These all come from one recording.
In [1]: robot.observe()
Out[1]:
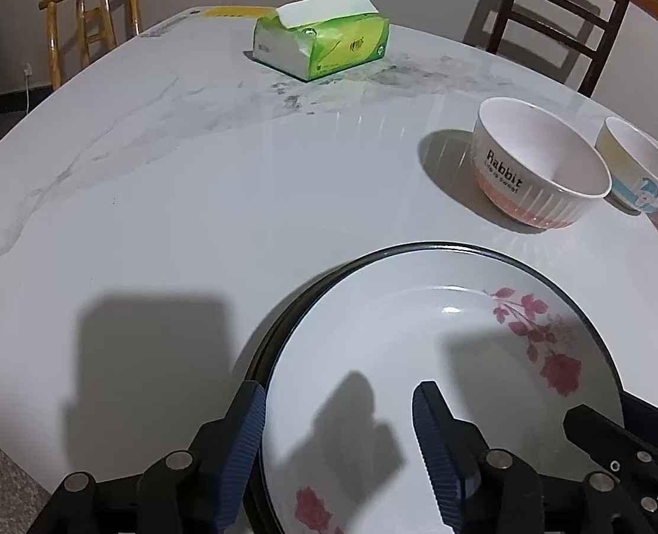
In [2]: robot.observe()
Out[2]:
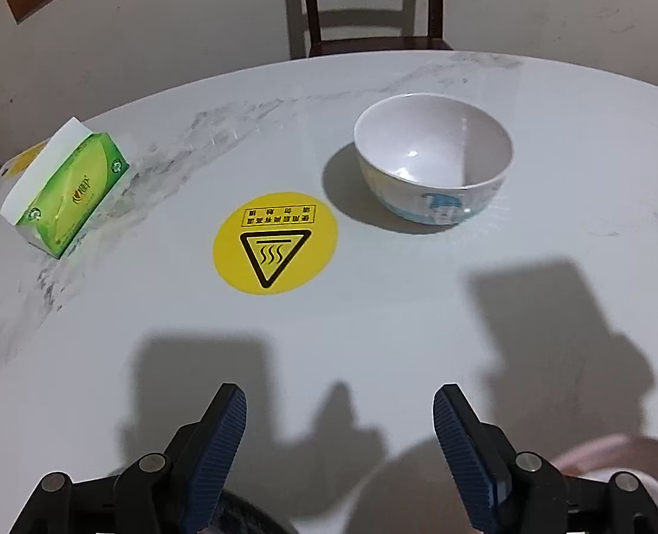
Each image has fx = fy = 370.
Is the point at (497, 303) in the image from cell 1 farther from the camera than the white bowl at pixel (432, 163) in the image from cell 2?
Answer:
no
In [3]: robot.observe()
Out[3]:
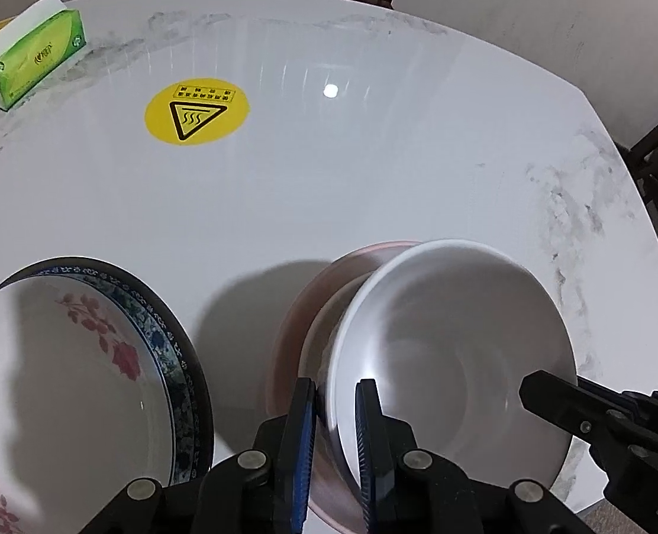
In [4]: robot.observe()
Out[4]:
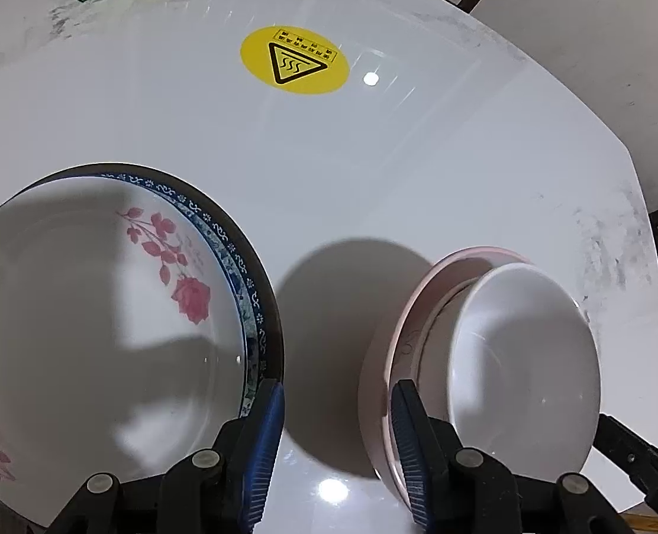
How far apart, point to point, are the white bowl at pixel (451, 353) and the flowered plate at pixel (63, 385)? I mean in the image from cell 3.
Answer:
22.7 cm
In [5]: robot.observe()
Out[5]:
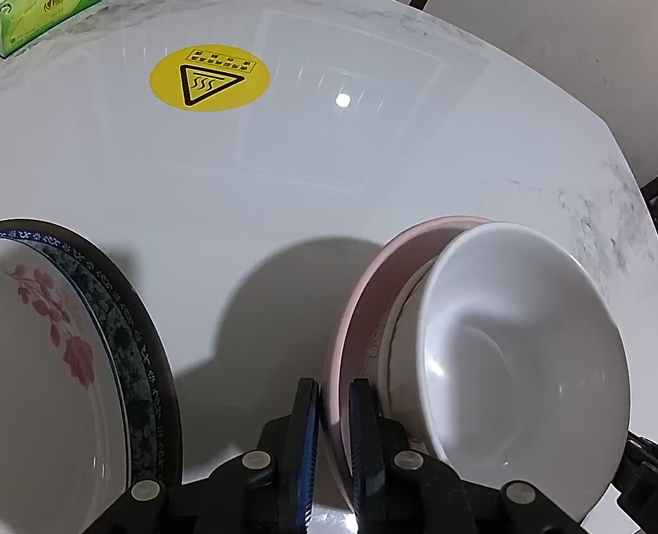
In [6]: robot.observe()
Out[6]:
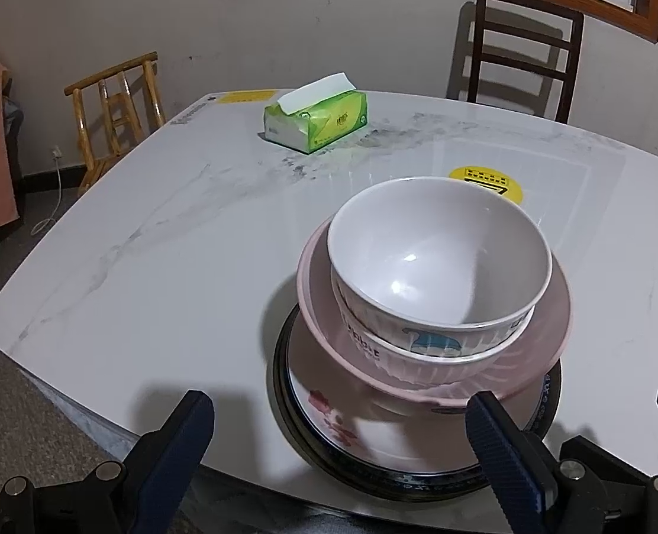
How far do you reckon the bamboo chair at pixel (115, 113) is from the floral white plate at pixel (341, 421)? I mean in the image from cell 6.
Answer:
158.1 cm
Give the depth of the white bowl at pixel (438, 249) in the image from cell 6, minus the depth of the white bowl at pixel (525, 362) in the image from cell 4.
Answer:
4.7 cm
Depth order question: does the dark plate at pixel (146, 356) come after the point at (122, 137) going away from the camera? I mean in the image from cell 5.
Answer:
no
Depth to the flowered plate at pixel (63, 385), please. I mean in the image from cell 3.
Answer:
17.3 cm
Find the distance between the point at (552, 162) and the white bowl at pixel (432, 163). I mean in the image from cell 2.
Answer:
12.8 cm
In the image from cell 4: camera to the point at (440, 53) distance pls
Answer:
37.1 cm
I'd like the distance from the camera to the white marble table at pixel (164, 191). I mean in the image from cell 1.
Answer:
24.3 cm
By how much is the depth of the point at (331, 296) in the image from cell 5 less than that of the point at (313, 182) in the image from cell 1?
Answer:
5.3 cm
